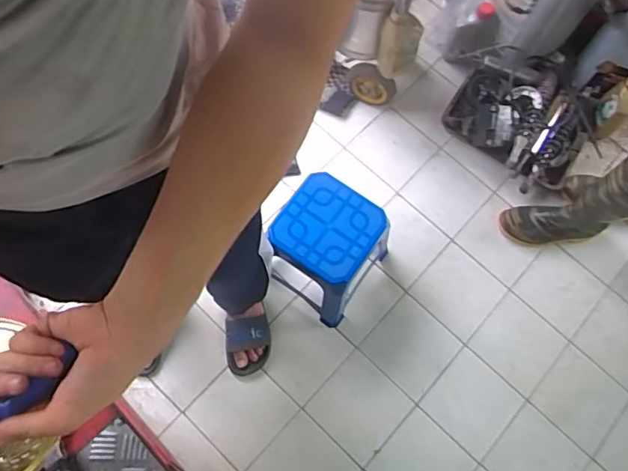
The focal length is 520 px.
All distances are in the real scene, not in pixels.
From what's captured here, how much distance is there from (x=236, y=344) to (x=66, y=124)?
92.4cm

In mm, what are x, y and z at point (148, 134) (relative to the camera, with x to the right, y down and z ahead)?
(-126, -77, 397)

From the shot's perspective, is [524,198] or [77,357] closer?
[77,357]

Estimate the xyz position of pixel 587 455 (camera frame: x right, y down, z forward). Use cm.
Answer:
(60.0, 48.2, 111.2)

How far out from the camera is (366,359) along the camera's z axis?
1.213m

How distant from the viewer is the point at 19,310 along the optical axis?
79.8 cm

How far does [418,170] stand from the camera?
1.398 metres

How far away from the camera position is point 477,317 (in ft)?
4.050

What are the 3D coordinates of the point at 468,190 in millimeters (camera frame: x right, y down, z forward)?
(403, -117, 1344)

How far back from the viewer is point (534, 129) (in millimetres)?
1286

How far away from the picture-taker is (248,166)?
350mm

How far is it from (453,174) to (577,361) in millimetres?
546

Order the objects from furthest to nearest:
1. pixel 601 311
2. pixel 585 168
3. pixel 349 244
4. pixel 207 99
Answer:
pixel 585 168
pixel 601 311
pixel 349 244
pixel 207 99

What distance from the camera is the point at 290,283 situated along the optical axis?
1.226 meters

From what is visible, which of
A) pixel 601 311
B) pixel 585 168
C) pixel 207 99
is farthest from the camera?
pixel 585 168

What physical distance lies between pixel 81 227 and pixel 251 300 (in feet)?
2.236

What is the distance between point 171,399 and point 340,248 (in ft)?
1.728

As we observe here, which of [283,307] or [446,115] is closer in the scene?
[283,307]

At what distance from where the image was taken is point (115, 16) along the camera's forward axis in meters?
0.309

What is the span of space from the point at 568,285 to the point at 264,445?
0.810 metres

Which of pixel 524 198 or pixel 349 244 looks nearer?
pixel 349 244

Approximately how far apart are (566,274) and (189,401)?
0.943 metres

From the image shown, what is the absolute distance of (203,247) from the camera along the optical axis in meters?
0.365
